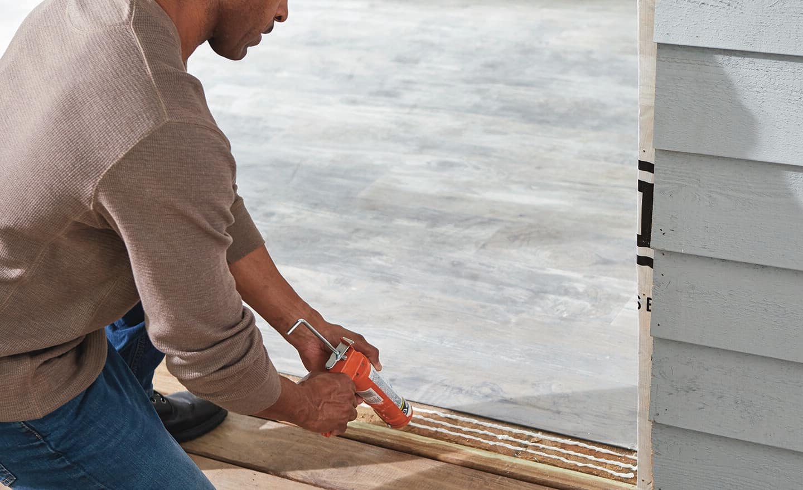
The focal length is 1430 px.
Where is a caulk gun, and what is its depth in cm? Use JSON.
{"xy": [364, 380], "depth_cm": 217.9}
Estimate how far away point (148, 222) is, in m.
1.747
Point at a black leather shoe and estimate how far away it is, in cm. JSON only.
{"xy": [187, 414], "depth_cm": 249.4}
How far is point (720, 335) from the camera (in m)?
1.989
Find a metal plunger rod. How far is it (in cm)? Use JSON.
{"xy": [315, 334], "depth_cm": 214.7}
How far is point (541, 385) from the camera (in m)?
2.630
